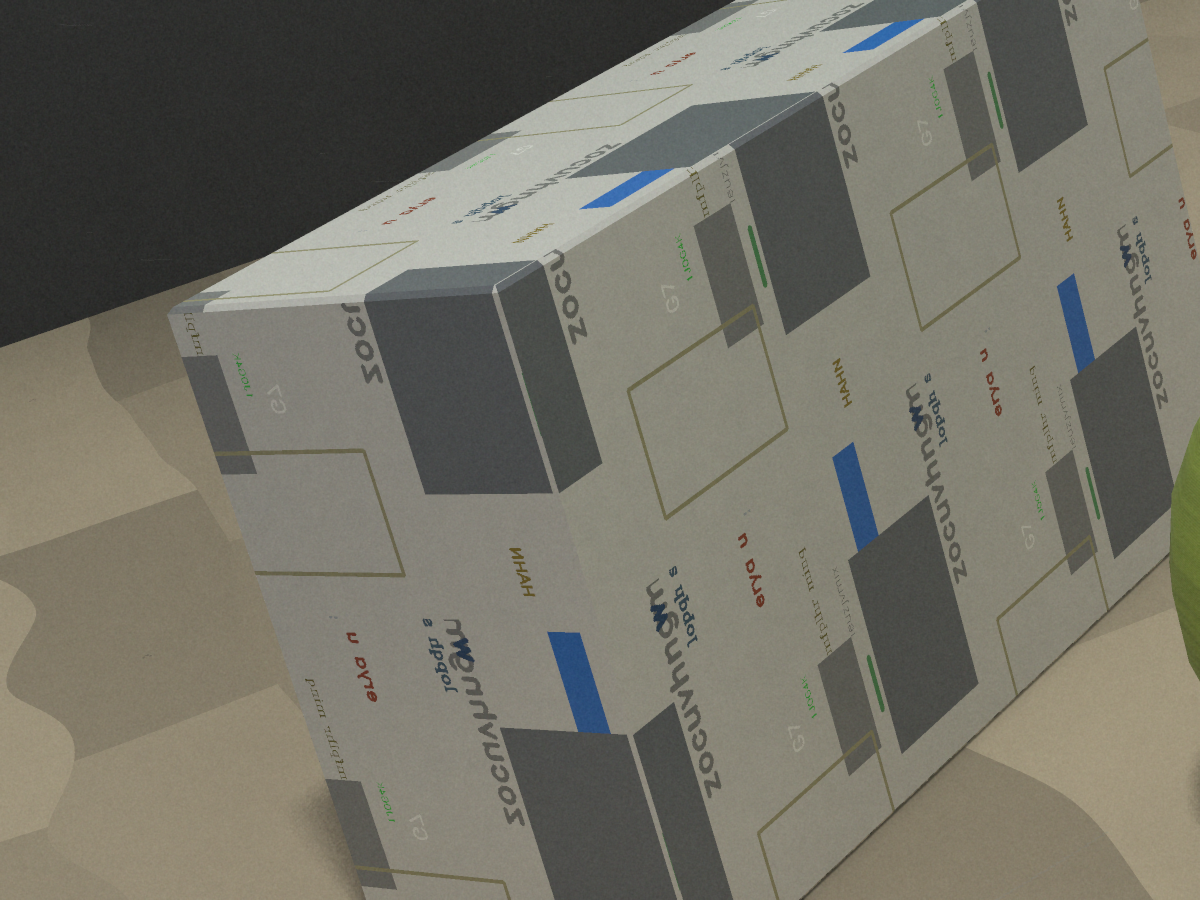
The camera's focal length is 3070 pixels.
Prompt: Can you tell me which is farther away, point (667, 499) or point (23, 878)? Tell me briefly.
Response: Point (23, 878), by depth.

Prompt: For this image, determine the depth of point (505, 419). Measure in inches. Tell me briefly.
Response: Estimated at 15.7 inches.

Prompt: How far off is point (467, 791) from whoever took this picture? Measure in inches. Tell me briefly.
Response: About 17.1 inches.

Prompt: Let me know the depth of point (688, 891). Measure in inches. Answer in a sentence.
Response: It's about 16.5 inches away.

